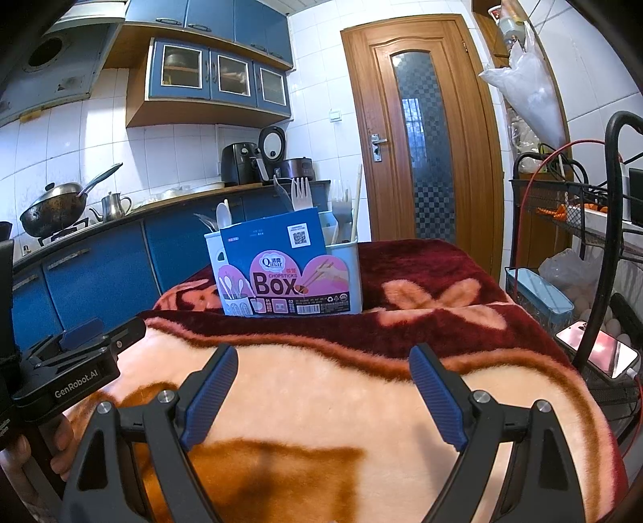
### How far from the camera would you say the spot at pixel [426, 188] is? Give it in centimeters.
~130.4 cm

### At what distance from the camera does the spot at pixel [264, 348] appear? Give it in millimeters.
~227 mm

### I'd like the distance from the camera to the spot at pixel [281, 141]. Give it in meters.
~1.563 m

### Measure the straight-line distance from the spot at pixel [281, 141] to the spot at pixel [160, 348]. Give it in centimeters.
~170.9 cm

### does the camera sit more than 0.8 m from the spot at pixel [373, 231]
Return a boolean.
True

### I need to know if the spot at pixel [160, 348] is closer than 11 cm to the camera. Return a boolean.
False

